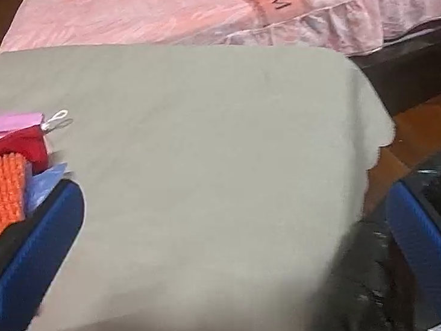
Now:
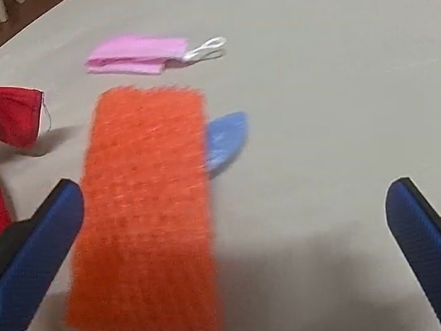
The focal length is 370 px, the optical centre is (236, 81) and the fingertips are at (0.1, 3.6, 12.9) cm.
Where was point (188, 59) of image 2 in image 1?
[45, 129]
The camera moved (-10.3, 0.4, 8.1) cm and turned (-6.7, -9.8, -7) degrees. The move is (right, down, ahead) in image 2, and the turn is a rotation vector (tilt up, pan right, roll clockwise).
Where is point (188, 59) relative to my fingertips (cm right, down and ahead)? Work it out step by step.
Match in image 1: (45, 129)
Lens distortion: too large to triangulate
Depth by eye ≈ 30.4 cm
Right of the camera = (x - centre x) × depth / focal length = (188 - 236) × 30.4 / 370 = -3.9 cm
Down from the camera = (y - centre y) × depth / focal length = (59 - 81) × 30.4 / 370 = -1.8 cm
From the fingertips = (right, down, depth) - fingertips = (-3.9, -1.8, 30.4) - (0.1, 3.6, 12.9) = (-4.0, -5.4, 17.5) cm
Between the fingers? no
